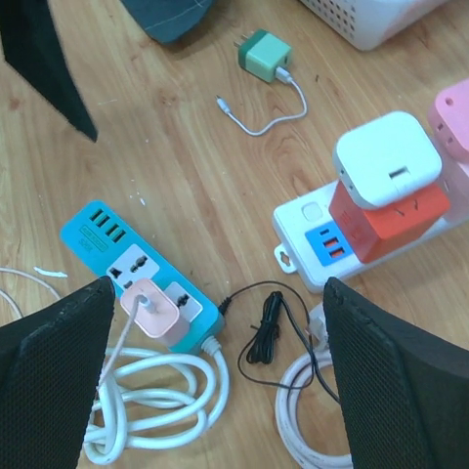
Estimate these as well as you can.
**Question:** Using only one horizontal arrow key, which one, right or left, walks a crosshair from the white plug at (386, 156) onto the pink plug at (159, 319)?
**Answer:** left

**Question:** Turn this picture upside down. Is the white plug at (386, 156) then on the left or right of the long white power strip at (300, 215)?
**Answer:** left

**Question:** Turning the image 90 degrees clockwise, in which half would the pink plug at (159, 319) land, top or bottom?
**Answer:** top

